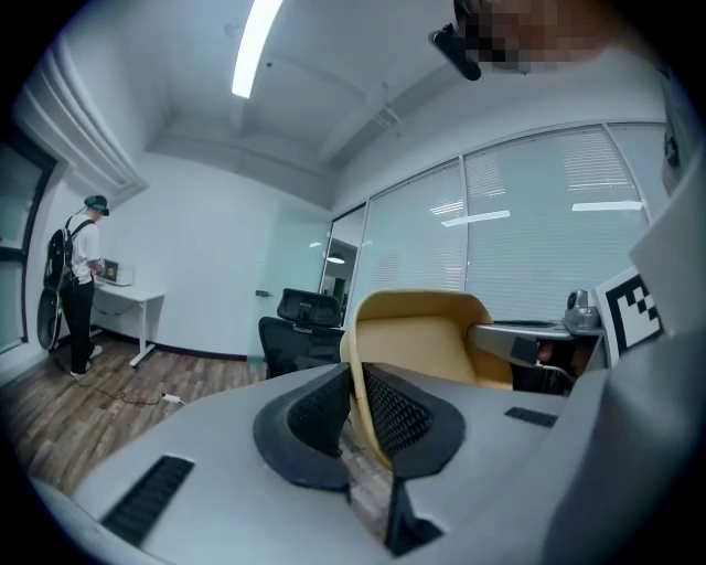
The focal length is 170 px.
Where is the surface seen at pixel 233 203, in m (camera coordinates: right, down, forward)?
(-1.589, -1.007, 1.779)

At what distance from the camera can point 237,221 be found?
1827 millimetres

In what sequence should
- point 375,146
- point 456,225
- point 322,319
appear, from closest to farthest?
point 322,319 < point 456,225 < point 375,146

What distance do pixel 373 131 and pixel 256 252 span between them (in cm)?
232.9

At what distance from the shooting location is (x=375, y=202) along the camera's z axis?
1.719 meters

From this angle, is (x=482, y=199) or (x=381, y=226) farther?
(x=381, y=226)

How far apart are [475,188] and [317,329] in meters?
1.287

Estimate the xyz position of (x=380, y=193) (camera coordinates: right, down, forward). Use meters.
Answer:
(0.272, -0.937, 1.665)

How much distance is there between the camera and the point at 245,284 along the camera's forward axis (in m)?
1.910

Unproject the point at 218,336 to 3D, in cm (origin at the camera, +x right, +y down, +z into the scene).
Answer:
(-172.6, 70.9, 171.2)

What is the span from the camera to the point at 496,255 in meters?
0.731

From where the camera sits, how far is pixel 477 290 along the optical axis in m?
0.791

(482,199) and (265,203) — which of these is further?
(265,203)

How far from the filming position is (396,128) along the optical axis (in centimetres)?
154.6

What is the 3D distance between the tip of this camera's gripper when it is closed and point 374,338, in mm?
31

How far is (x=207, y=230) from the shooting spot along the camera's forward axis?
5.313ft

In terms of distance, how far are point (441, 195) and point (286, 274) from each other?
6.653 feet

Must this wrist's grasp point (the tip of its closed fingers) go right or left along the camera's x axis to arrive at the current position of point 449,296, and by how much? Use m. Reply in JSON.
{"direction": "right", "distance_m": 0.083}

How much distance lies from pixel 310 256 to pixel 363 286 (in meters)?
1.168

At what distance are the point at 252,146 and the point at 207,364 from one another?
306.4 cm

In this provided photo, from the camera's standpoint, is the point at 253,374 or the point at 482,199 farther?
the point at 253,374

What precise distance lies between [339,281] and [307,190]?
1532mm

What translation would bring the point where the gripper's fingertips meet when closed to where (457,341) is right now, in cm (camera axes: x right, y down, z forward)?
(9.8, 1.0, 4.1)

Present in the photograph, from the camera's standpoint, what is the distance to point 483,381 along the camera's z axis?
131 millimetres

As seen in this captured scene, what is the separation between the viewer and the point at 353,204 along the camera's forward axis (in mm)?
2050

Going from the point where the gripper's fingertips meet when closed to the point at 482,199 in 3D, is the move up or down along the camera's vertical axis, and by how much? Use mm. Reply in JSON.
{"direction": "up", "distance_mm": 558}

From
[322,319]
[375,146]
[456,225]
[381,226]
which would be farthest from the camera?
[375,146]
